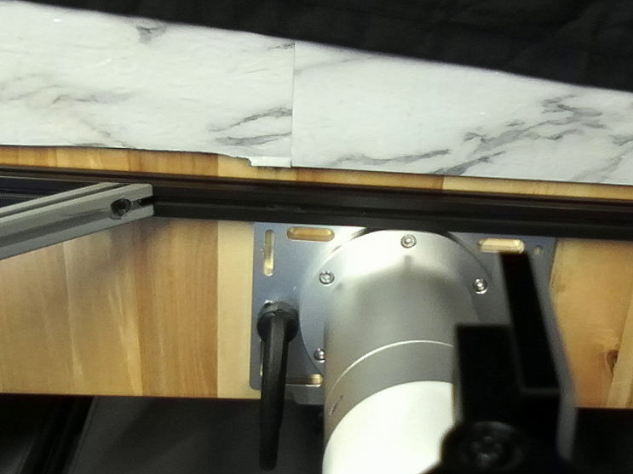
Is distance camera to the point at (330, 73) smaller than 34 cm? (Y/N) N
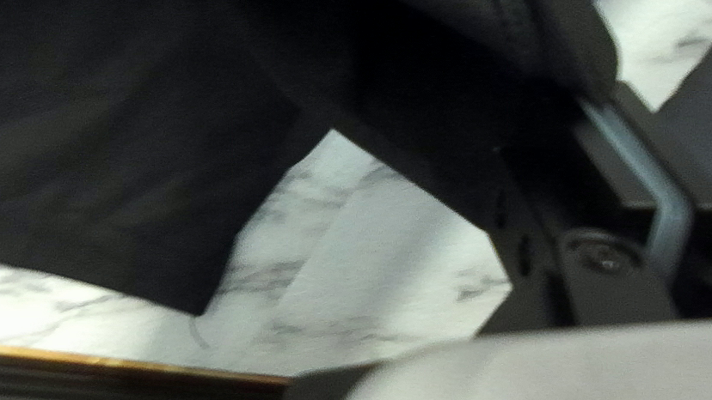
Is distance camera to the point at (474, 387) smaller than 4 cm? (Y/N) N
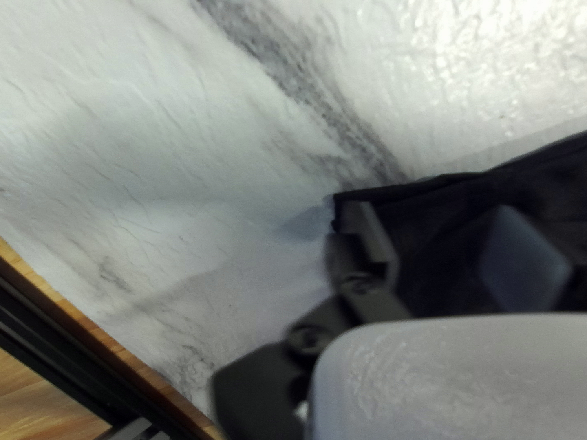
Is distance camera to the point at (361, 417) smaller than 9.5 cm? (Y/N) Y
